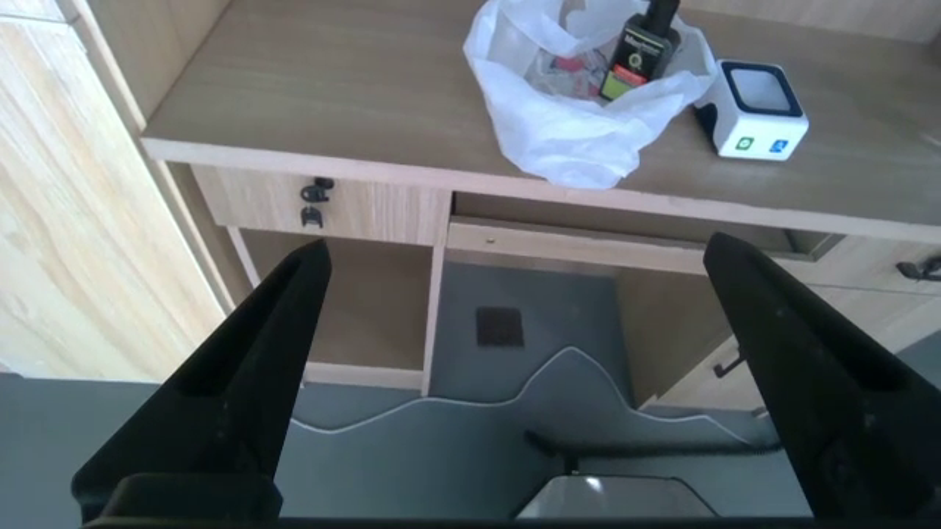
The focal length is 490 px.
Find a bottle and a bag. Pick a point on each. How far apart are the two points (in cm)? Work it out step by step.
Bottle: at (649, 44), depth ≈ 55.3 cm
Bag: at (574, 140), depth ≈ 48.4 cm
Difference in the image plane ≈ 16.5 cm
Depth difference = 55.3 - 48.4 = 6.9 cm
Total distance = sqrt(difference in the image plane^2 + depth difference^2) = sqrt(16.5^2 + 6.9^2) = 17.9 cm
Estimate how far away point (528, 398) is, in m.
1.12
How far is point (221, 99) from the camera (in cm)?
52.6
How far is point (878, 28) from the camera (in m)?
0.84
